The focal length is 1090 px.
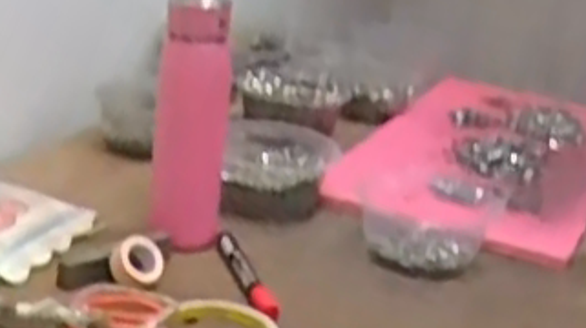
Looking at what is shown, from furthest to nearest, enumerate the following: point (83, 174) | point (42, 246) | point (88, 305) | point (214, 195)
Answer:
point (83, 174), point (214, 195), point (42, 246), point (88, 305)

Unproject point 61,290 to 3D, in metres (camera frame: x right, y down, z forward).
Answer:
(-0.183, 0.101, 0.851)

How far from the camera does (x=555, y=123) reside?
4.626 ft

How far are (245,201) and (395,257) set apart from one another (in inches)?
6.25

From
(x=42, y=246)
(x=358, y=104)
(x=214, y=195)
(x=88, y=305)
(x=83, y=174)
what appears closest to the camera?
(x=88, y=305)

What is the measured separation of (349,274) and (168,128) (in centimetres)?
20.6

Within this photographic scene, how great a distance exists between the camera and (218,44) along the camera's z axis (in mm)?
906

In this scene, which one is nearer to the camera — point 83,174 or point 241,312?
point 241,312

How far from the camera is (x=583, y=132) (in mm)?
1389

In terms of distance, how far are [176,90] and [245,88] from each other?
354 millimetres

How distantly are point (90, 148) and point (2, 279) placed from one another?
0.975 feet

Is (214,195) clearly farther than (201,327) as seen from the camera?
Yes

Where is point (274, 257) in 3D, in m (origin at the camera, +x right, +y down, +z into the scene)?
(-0.016, 0.080, 0.930)

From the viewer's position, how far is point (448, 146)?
1.241 meters

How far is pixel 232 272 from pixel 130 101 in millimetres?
315

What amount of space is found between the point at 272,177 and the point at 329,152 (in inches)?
2.36

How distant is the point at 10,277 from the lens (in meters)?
0.850

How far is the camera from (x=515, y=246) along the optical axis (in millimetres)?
1027

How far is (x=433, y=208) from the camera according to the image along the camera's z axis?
41.60 inches

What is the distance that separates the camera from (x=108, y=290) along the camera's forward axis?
826 mm

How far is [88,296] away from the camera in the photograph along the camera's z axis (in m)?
0.821

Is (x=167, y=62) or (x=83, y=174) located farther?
(x=83, y=174)

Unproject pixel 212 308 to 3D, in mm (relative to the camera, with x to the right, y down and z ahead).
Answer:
(-62, 111, 829)
